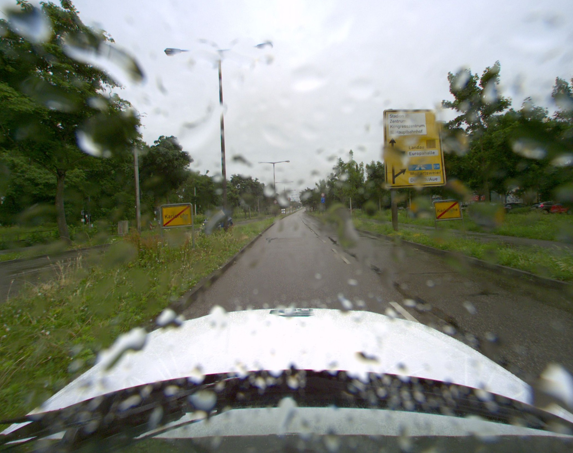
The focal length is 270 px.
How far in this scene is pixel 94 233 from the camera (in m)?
21.9

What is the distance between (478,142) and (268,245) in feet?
44.9

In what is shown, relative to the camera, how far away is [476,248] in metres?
8.11

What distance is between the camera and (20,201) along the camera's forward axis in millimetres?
28275

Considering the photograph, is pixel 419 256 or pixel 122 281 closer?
pixel 122 281

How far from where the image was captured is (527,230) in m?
11.3

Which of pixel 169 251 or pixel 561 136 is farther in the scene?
pixel 561 136

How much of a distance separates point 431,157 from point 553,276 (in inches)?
404

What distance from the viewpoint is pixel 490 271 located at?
6901 mm

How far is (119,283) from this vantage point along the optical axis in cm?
470

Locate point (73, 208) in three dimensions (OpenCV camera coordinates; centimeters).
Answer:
(-2641, -224, 3302)

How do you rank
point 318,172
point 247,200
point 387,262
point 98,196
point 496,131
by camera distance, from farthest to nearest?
point 247,200
point 318,172
point 98,196
point 496,131
point 387,262

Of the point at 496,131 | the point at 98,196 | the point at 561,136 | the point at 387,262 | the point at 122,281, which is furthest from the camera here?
the point at 98,196

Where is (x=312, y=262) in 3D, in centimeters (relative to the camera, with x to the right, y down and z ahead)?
(74, 101, 781)

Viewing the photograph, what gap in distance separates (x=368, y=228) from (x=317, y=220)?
2848cm

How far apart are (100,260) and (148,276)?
3019 millimetres

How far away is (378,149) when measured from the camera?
1455 cm

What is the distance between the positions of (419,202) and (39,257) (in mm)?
16853

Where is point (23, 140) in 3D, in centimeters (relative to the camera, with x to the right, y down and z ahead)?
(-1273, -412, 1268)

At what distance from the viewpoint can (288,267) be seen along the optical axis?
723cm

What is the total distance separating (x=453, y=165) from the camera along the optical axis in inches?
588

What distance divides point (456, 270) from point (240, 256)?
6.25 m

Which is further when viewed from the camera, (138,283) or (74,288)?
(74,288)
